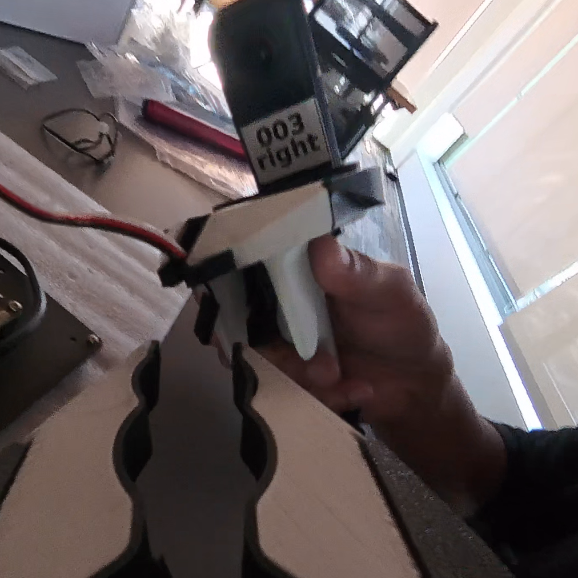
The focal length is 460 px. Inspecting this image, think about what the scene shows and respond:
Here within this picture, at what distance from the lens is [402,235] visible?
4.25 m

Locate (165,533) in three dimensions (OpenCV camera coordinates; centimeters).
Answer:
(-5.5, 11.0, 18.3)

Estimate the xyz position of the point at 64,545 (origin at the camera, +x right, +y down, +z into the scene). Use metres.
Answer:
(-0.035, 0.039, 0.060)

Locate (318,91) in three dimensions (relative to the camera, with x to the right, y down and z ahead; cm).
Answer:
(0.9, -8.8, 25.0)

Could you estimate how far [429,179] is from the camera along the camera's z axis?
4.76 metres

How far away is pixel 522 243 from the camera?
2.96 meters

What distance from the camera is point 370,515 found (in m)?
0.07

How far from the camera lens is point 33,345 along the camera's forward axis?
0.20 m

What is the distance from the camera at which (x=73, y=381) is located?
0.678 ft

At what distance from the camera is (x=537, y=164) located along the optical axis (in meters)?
3.44

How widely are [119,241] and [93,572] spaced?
0.933ft

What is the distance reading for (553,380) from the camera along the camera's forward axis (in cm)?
208.1

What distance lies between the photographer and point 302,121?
0.26 m

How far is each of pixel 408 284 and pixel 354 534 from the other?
0.18 metres
